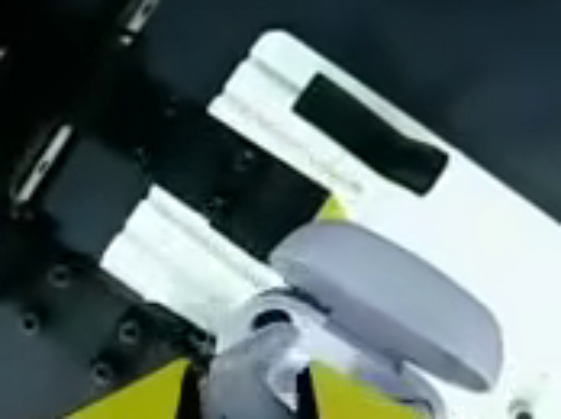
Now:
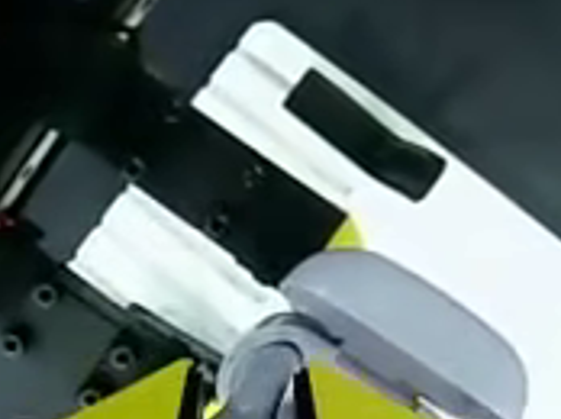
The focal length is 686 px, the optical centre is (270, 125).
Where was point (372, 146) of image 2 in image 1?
[379, 145]
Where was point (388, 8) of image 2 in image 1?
[392, 13]
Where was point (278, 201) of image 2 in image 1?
[276, 187]
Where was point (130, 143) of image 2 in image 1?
[134, 136]
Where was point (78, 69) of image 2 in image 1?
[86, 70]
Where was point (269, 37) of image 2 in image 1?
[278, 45]
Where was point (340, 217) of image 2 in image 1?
[328, 196]
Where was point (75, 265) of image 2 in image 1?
[100, 271]
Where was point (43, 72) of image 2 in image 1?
[57, 71]
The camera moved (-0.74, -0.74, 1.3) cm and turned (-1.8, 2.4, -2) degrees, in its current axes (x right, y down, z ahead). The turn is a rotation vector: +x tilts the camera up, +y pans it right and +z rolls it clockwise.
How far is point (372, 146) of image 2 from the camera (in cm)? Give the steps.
Match in image 1: (379, 145)
Lens distortion: small
Corrected for the turn = (379, 145) rotated by (1.8, -2.4, 2) degrees = (349, 127)
Parallax in x = 349 - 372 = -23 px
Pixels from centre = 349 - 270 = 79 px
Depth = (focal length · move right - pixels from centre · move ahead) / parallax = (686 · (-0.74) - 79 · 1.3) / (-23) = (-507.64 - 102.7) / (-23) = -610.34 / (-23) = 26.5 cm
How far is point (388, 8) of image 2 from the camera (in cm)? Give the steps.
Match in image 1: (392, 13)
Lens distortion: small
Corrected for the turn = (392, 13) rotated by (1.8, -2.4, 2) degrees = (367, -5)
Parallax in x = 367 - 388 = -21 px
Pixels from centre = 367 - 270 = 97 px
Depth = (focal length · move right - pixels from centre · move ahead) / parallax = (686 · (-0.74) - 97 · 1.3) / (-21) = (-507.64 - 126.1) / (-21) = -633.74 / (-21) = 30.2 cm
